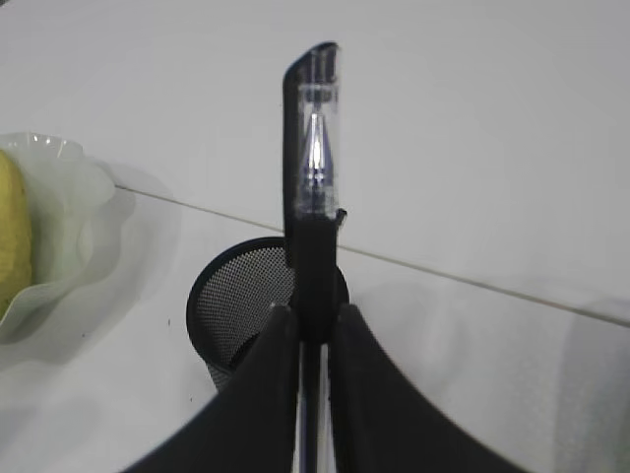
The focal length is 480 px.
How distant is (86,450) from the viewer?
0.987 ft

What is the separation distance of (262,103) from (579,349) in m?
0.383

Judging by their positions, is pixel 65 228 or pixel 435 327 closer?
pixel 435 327

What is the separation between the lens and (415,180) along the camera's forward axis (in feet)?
1.458

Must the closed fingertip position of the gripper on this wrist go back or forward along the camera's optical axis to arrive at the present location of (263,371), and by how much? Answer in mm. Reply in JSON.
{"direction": "back", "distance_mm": 35}

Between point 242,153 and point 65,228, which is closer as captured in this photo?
point 65,228

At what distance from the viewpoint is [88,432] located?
30.9 centimetres

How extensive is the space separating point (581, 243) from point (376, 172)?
179 mm

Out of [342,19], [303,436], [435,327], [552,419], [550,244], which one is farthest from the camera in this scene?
[342,19]

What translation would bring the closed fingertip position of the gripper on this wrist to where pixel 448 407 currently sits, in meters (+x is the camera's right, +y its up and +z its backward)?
(0.084, -0.093, -0.184)

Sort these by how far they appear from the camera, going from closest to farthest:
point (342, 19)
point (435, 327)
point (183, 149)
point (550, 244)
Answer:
point (435, 327) → point (550, 244) → point (183, 149) → point (342, 19)

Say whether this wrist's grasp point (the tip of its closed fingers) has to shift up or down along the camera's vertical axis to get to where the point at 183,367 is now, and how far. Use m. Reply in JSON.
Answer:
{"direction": "down", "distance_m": 0.077}

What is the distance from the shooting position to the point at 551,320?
340mm

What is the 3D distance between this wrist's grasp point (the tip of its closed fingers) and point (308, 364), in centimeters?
1.1

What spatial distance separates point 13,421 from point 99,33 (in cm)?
52.9

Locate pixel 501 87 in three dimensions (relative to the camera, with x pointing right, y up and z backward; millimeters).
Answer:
(203, 144, -535)

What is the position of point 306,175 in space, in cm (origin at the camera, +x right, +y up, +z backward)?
(-0.2, 0.9, -10.7)

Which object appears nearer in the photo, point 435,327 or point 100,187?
point 435,327

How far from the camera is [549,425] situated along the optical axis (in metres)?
0.295

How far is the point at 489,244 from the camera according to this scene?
0.389 metres

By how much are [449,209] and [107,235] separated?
29.7 centimetres

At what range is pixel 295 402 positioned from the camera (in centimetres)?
9.1

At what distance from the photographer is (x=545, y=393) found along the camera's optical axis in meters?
0.307

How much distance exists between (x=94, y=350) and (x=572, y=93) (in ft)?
1.682

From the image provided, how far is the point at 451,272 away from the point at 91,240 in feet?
0.880

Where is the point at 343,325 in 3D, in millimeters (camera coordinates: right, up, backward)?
(6, -23, -103)

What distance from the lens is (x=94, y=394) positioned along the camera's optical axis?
12.81 inches
